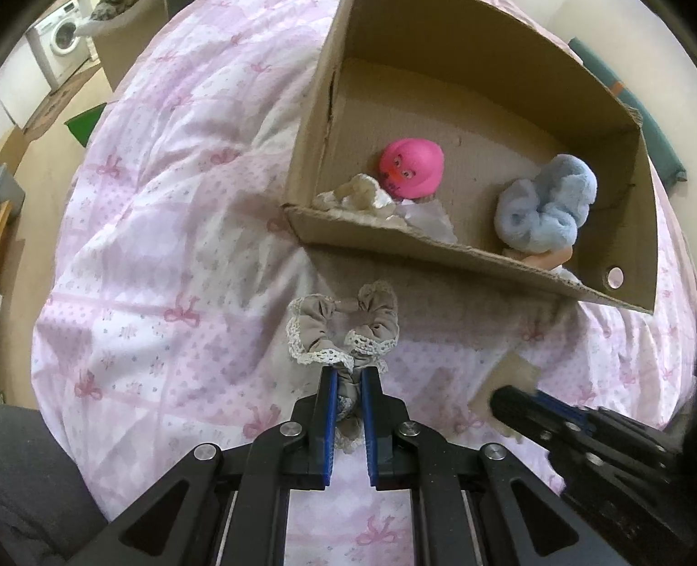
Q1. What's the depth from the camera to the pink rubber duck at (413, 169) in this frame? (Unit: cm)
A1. 16.0 centimeters

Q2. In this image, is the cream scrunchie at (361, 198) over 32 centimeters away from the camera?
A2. no

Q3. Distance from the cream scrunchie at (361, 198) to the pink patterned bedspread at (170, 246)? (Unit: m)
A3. 0.124 meters

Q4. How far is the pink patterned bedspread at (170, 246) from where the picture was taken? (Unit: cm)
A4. 15.5 centimeters

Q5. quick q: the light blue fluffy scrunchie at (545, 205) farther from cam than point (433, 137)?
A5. no

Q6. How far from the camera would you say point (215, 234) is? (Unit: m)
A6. 0.161 meters

